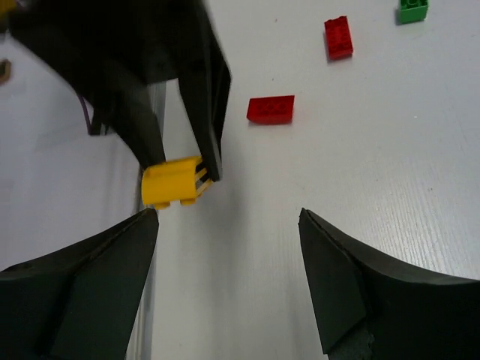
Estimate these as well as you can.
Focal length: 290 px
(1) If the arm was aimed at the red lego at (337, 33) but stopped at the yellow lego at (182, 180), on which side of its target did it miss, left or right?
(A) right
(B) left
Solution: (B) left
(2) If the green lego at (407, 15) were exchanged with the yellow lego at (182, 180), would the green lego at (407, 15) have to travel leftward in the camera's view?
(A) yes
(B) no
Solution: (A) yes
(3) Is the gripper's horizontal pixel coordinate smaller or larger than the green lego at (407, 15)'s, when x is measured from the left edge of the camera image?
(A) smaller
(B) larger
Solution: (A) smaller
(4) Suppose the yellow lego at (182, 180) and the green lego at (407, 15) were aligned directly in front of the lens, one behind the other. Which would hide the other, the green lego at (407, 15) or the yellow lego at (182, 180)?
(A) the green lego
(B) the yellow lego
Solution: (B) the yellow lego
